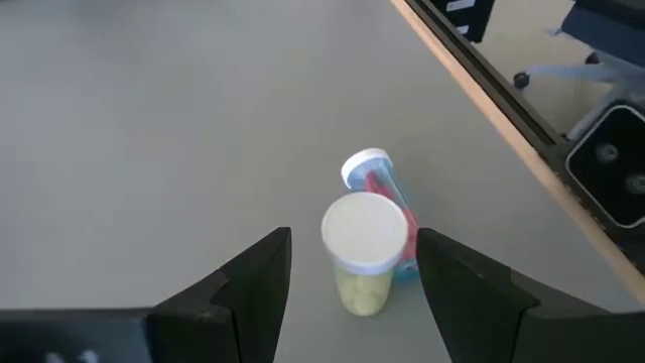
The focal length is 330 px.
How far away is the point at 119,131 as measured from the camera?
22.9cm

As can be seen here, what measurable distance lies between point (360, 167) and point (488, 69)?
0.14 meters

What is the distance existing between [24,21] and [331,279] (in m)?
0.43

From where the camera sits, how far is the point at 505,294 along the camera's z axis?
63mm

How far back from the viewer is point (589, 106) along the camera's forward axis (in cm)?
132.7

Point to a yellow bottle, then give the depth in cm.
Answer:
(362, 252), 9.6 cm

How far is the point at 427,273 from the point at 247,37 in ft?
0.88

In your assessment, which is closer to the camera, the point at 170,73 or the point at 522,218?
the point at 522,218

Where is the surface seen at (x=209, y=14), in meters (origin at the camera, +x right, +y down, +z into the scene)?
(-0.115, -0.168, 0.320)

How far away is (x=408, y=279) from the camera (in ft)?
0.49

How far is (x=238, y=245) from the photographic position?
17.1 cm

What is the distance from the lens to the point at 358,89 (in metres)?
0.24

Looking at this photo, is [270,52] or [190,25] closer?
[270,52]

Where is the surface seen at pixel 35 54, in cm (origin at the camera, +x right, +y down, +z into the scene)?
(-27.0, -12.1, 30.1)

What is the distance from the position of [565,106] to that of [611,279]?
4.991 ft

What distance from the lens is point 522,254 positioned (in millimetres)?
156

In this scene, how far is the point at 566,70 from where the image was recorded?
1343mm

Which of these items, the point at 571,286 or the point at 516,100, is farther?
the point at 516,100
